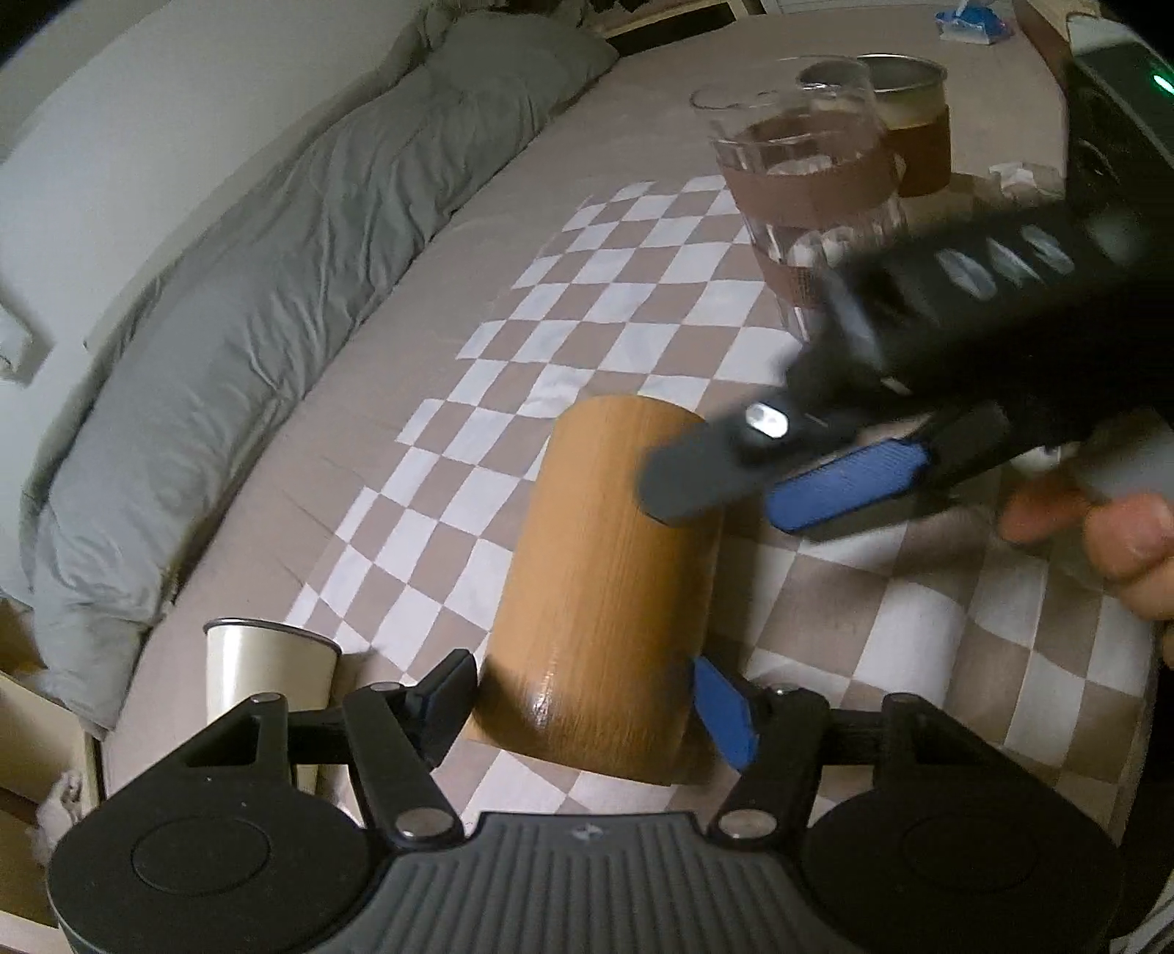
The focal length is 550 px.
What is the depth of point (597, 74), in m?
1.00
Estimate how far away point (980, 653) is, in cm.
15.2
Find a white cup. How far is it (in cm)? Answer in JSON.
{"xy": [263, 676], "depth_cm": 23.7}
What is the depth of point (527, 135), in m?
0.95
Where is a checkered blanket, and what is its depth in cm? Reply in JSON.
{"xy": [660, 307], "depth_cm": 31.9}
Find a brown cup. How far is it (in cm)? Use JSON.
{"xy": [610, 585], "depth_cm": 14.8}
